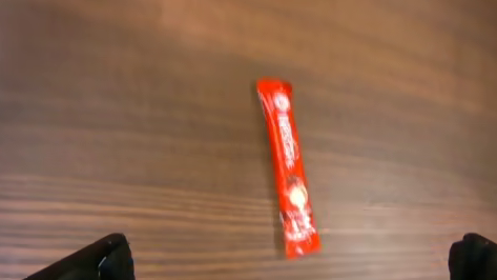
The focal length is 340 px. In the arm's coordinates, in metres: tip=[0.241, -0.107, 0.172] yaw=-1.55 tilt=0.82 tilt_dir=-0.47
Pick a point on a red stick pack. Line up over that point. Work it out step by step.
Red stick pack: pixel (302, 237)
Where the gripper would land: (183, 228)
Error right in the picture ~ 0.098 m
Error up in the picture ~ -0.007 m
Picture right, in the arm's axes = (cos(yaw), sin(yaw)) = (cos(-1.55), sin(-1.55)) = (0.021, -1.000)
Picture up, in the arm's axes = (-sin(yaw), cos(yaw)) = (1.000, 0.021)
Move = error right * picture right + error up * picture up = 0.098 * (0.021, -1.000) + (-0.007) * (1.000, 0.021) = (-0.005, -0.098) m
Target = tip + move = (0.241, -0.107) + (-0.005, -0.098) = (0.236, -0.205) m
Distance to move = sqrt((-0.005)**2 + (-0.098)**2) = 0.098 m
Already lined up (within 0.02 m)? 0.098 >= 0.02, so no
